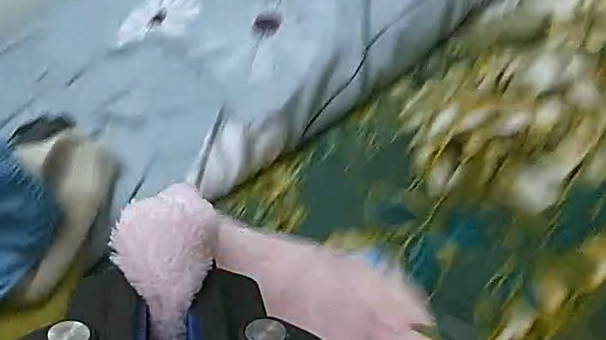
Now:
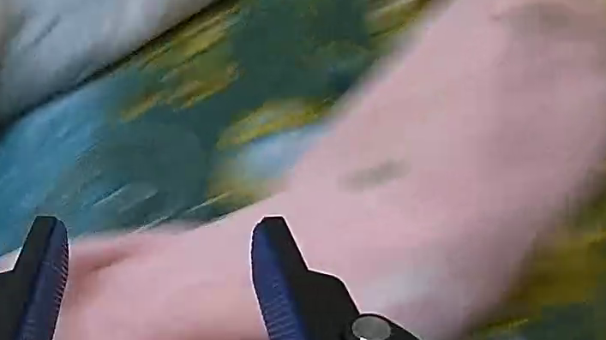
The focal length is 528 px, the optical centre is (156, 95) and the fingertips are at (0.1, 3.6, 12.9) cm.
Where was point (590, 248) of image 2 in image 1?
[559, 305]
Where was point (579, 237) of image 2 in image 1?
[550, 299]
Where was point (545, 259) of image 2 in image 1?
[526, 318]
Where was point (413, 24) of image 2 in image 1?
[439, 167]
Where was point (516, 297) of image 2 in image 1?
out of view
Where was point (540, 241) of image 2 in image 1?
[521, 307]
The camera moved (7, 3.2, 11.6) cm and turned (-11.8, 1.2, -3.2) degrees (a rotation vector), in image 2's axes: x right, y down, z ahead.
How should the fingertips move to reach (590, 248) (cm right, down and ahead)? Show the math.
Match in image 1: (559, 305)
Lens distortion: too large to triangulate
Depth by eye ≈ 15.0 cm
Right of the camera ≈ 17.3 cm
Down from the camera ≈ 6.1 cm
Offset = (right, down, depth) − fingertips = (17.3, 6.1, 15.0) − (0.1, 3.6, 12.9) = (17.2, 2.5, 2.1) cm
Between the fingers? no
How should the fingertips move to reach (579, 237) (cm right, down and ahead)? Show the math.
Match in image 1: (550, 299)
Lens distortion: too large to triangulate
Depth by eye ≈ 15.6 cm
Right of the camera ≈ 17.2 cm
Down from the camera ≈ 5.8 cm
Offset = (right, down, depth) − fingertips = (17.2, 5.8, 15.6) − (0.1, 3.6, 12.9) = (17.1, 2.2, 2.7) cm
Between the fingers? no
